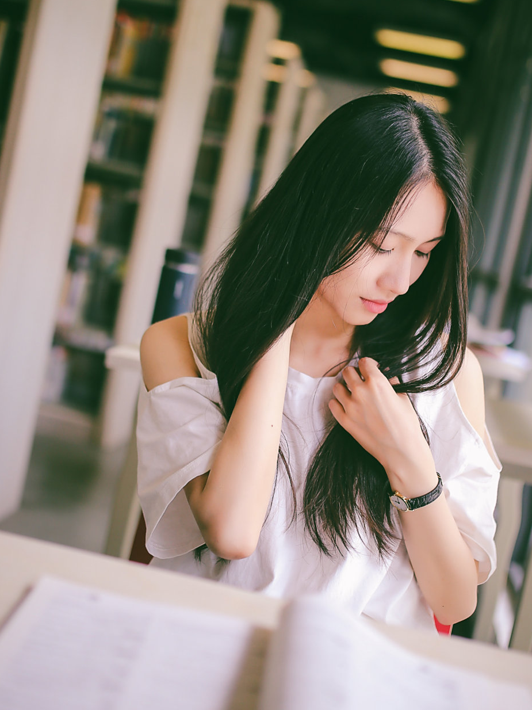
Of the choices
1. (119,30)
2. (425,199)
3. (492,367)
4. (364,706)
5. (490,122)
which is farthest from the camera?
(490,122)

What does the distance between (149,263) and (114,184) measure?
41cm

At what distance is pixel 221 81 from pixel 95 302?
1646 millimetres

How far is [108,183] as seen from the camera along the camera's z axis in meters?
3.23

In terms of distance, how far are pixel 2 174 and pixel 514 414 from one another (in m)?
1.51

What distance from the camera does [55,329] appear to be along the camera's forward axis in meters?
3.24

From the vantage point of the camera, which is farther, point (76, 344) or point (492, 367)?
point (76, 344)

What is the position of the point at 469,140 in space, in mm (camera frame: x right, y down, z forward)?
(2260, -2379, 7510)

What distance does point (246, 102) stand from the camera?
159 inches

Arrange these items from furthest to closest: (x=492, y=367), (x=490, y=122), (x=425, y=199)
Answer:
(x=490, y=122), (x=492, y=367), (x=425, y=199)

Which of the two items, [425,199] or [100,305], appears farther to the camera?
[100,305]

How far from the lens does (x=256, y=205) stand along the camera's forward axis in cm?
105

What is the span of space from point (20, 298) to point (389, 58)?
332 inches

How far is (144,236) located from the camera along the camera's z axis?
121 inches

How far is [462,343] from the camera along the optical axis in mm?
992

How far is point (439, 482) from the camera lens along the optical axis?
93cm

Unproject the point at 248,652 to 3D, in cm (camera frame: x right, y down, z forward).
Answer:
(-1, 23, 54)

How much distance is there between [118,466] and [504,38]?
4226mm

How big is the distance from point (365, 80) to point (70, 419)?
911cm

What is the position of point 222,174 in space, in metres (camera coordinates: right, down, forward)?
(-0.25, -1.04, 3.97)

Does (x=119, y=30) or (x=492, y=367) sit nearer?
(x=492, y=367)

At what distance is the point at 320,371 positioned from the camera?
3.57ft

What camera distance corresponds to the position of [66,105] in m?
2.13
